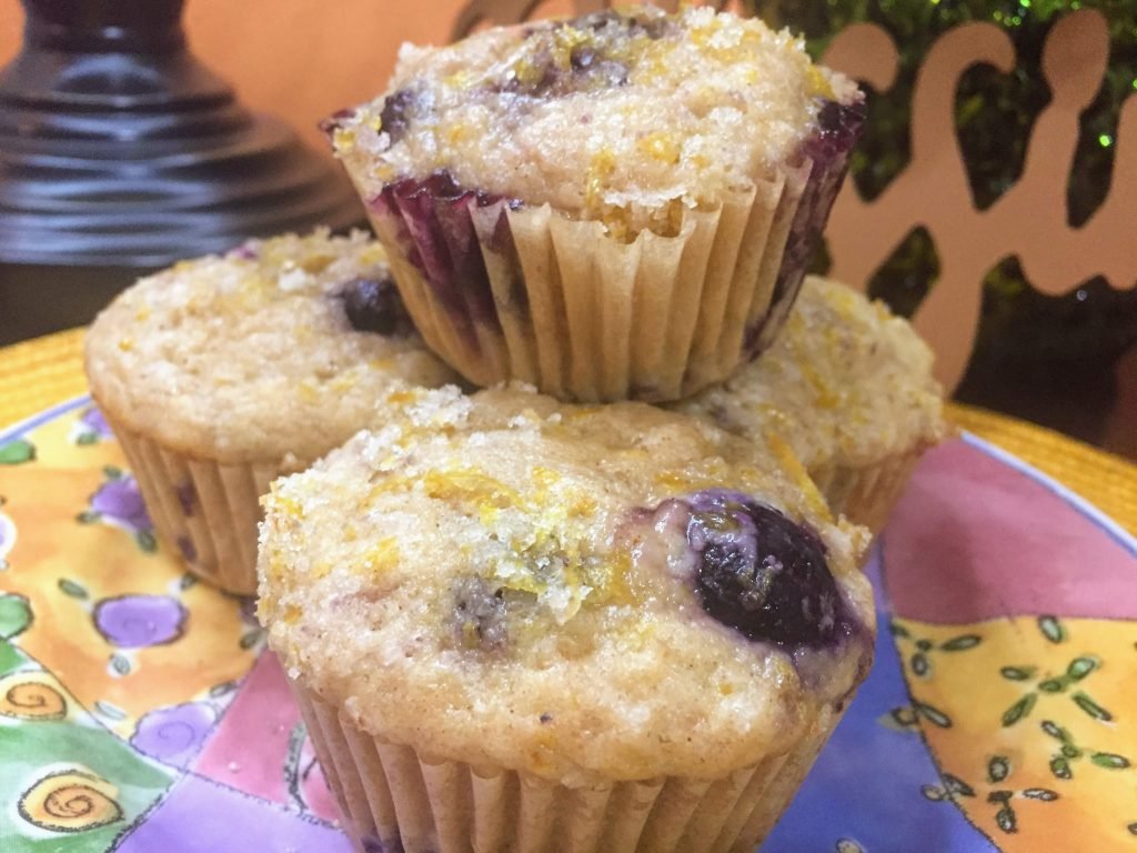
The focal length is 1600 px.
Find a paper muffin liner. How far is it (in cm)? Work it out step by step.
Location: (609, 282)
Edge pixels: (404, 299), (810, 258)
Apparent span = sqrt((810 - 404)**2 + (299 - 258)**2) = 408 px
Physical span ~ 5.5 cm
Distance from the camera = focal length * physical span / apparent span = 1600 * 5.5 / 408 = 21.6 cm
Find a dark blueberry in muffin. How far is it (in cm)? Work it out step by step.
Location: (763, 572)
Edge pixels: (690, 500), (835, 642)
Apparent span = sqrt((835 - 690)**2 + (642 - 500)**2) = 203 px
Physical span ~ 2.3 cm
Distance from the camera = focal length * physical span / apparent span = 1600 * 2.3 / 203 = 18.1 cm
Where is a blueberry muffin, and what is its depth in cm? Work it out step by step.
Location: (245, 381)
Edge pixels: (143, 493), (379, 248)
Apparent span = sqrt((379 - 143)**2 + (493 - 248)**2) = 340 px
Physical span ~ 5.1 cm
Distance from the camera = focal length * physical span / apparent span = 1600 * 5.1 / 340 = 24.0 cm
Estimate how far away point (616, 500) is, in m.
0.19
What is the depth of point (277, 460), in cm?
23.1
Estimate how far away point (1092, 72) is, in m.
0.28
